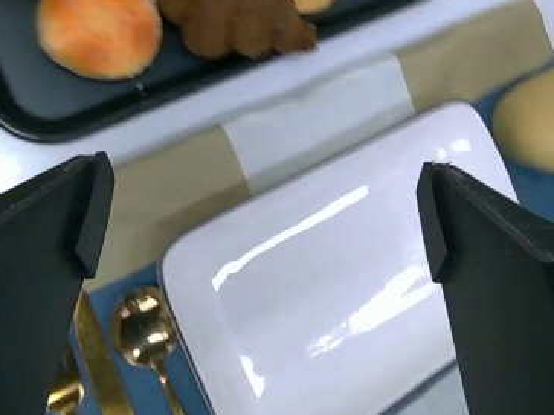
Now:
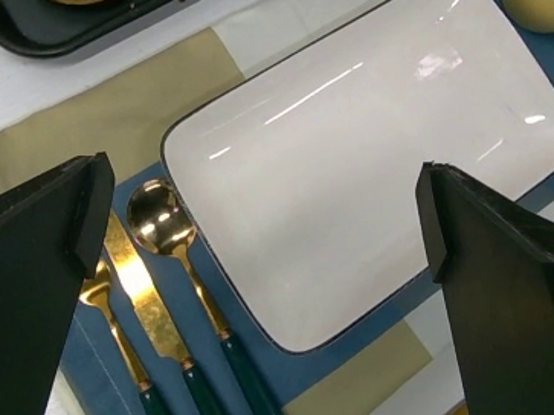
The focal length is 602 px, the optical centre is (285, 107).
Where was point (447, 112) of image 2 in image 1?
hidden
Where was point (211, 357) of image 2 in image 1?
out of view
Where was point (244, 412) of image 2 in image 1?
out of view
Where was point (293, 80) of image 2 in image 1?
[300, 198]
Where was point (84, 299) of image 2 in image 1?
[52, 411]
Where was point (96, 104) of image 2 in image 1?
hidden
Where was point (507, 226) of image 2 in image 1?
on the gripper
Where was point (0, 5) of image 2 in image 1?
out of view
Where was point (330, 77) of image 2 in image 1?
[334, 197]
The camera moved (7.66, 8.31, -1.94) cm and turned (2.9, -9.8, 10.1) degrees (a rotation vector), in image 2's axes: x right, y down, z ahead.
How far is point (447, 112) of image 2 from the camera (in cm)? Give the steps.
In image 1: hidden, so can't triangulate
Depth by eye ≈ 39.6 cm
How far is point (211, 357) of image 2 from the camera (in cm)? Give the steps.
In image 1: out of view, so can't triangulate
Depth by eye ≈ 34.7 cm
